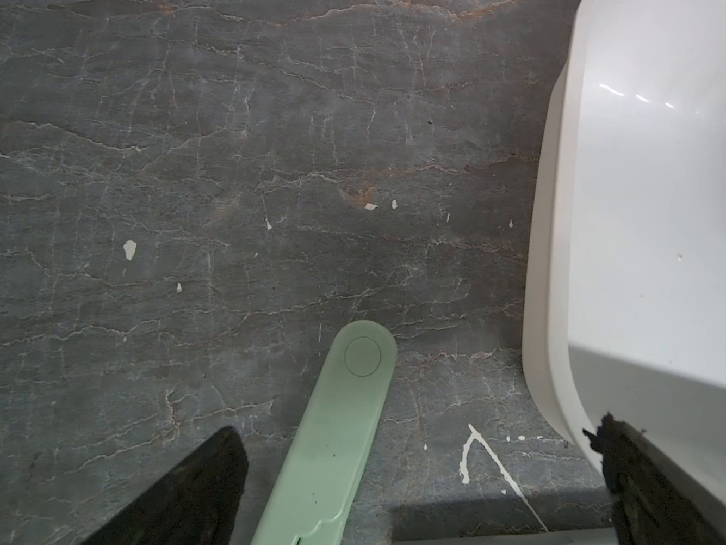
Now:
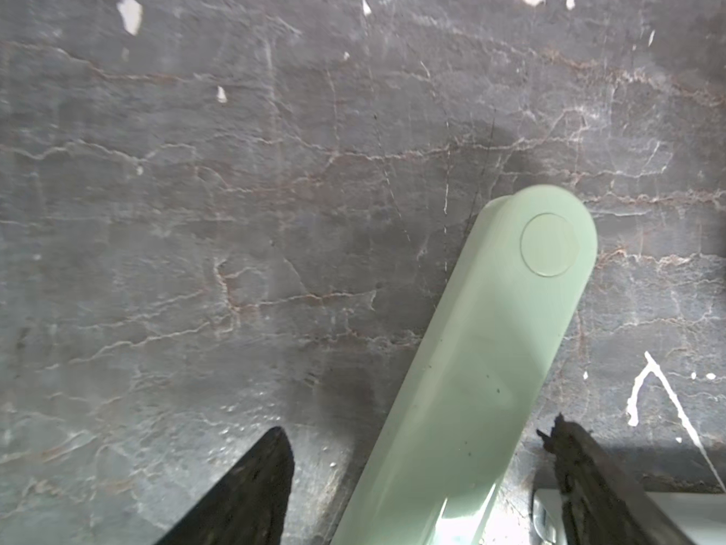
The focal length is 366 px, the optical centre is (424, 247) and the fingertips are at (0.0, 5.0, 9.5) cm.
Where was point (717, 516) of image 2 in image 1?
out of view
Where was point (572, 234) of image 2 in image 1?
[378, 348]
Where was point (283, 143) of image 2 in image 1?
[214, 311]
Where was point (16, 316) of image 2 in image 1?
[33, 444]
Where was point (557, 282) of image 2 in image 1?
[369, 379]
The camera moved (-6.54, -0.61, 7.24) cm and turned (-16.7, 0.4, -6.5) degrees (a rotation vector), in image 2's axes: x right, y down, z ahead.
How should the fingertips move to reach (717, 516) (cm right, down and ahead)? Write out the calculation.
In image 1: out of view, so can't triangulate
Depth by eye: about 11.7 cm
Right of the camera: about 9.4 cm
Down from the camera: about 8.1 cm
Offset = (right, down, depth) - fingertips = (9.4, 8.1, 11.7) - (0.0, 5.0, 9.5) = (9.4, 3.1, 2.2) cm
Would the fingertips close on that exact spot? no
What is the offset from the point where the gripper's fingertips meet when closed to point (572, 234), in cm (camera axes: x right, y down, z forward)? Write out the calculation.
In image 1: (378, 348)
Lens distortion: small
Corrected for the turn = (378, 348) rotated by (16.7, -0.4, 6.5) degrees = (372, 233)
Shift in x = 372 - 572 = -200 px
Pixels from centre = 372 - 424 = -52 px
Depth = (focal length * move right - pixels from centre * move ahead) / shift = (366 * (-6.54) - (-52) * 7.24) / (-200) = (-2393.64 - (-376.48)) / (-200) = -2017.16 / (-200) = 10.1 cm
Right of the camera = (x - centre x) * depth / focal length = (572 - 424) * 10.1 / 366 = 4.1 cm
Down from the camera = (y - centre y) * depth / focal length = (234 - 247) * 10.1 / 366 = -0.4 cm
Offset = (right, down, depth) - fingertips = (4.1, -0.4, 10.1) - (0.0, 5.0, 9.5) = (4.1, -5.4, 0.6) cm
Would the fingertips close on that exact spot? no
